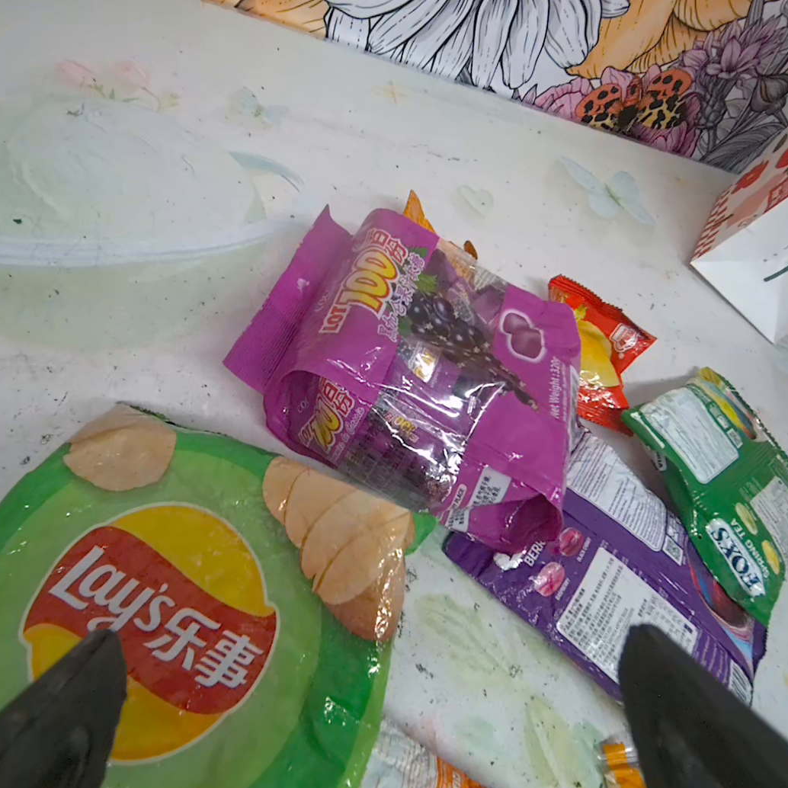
Using camera axes x right, y down, z forward, what displacement in inches would take the gripper's fingertips to the red packet?
Answer: [6.5, -2.8, 10.7]
